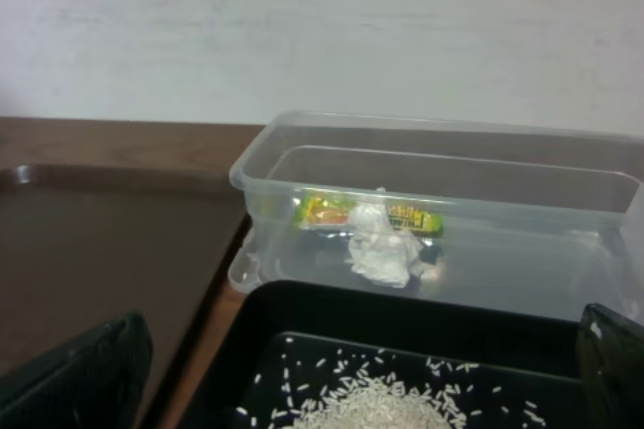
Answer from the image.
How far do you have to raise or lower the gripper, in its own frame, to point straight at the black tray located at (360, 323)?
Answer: 5.0 in down.
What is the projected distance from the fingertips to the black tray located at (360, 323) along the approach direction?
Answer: 5.9 in.
